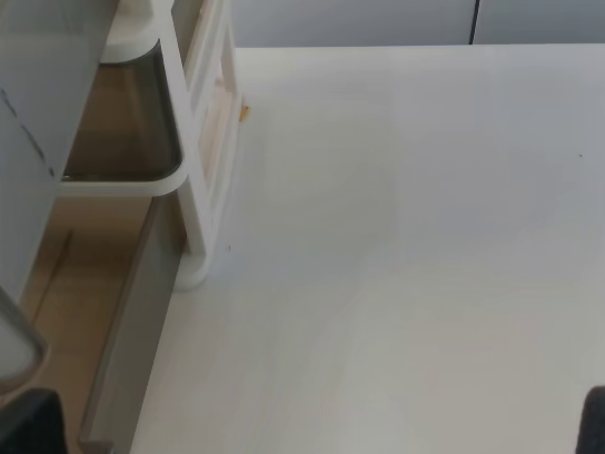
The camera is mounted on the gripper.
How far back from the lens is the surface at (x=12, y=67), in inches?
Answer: 8.7 inches
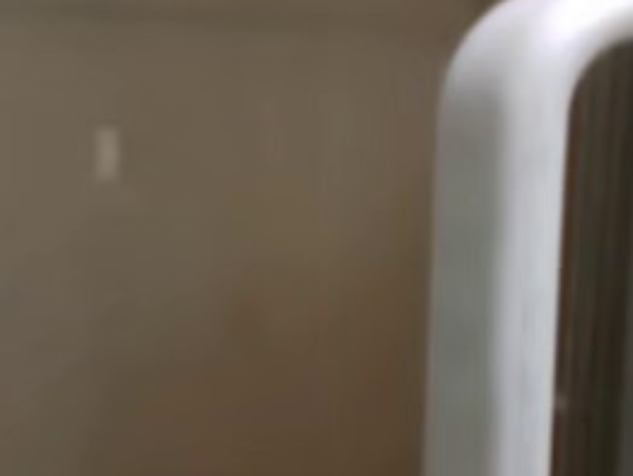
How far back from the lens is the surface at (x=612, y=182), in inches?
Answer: 14.6 inches
